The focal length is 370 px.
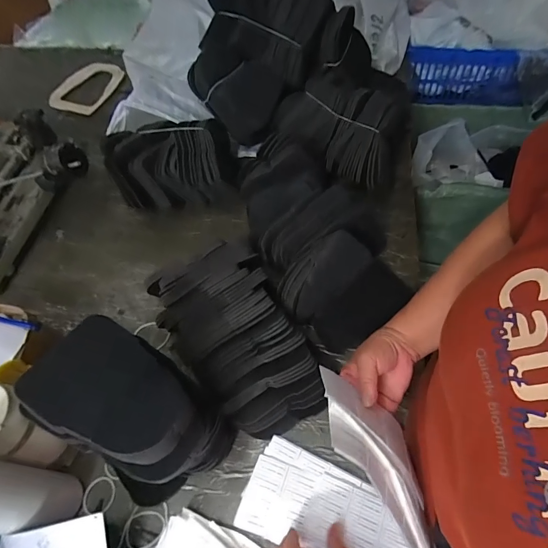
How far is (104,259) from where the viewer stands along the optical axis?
705mm

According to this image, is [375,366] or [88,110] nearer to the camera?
[375,366]

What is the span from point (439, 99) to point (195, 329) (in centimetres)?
96.0

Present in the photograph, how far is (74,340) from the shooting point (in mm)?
384

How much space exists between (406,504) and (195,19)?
941mm

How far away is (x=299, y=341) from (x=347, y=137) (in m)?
0.382

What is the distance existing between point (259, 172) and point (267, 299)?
259mm

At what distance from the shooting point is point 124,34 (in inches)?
57.04

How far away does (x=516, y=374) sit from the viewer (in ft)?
0.710

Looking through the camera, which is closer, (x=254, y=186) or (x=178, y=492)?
(x=178, y=492)

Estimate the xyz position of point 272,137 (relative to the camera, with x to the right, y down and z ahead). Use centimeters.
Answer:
(0.0, -24.2, 65.5)

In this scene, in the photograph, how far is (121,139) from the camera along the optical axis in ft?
2.410

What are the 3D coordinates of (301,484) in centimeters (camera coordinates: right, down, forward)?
(3.6, 26.6, 46.9)

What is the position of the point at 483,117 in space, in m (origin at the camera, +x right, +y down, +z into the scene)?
(0.591, -0.442, 0.991)

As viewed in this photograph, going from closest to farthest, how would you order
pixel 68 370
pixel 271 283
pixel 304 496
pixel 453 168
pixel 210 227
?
pixel 68 370, pixel 304 496, pixel 271 283, pixel 210 227, pixel 453 168

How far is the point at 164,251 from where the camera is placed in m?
0.697

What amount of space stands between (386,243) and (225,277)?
0.299 metres

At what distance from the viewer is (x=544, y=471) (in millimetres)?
190

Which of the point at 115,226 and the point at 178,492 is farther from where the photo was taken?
the point at 115,226

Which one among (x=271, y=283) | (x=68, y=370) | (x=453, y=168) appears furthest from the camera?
(x=453, y=168)

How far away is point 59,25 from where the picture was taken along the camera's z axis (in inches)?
55.33

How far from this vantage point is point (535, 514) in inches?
7.32

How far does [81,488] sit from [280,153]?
1.873ft
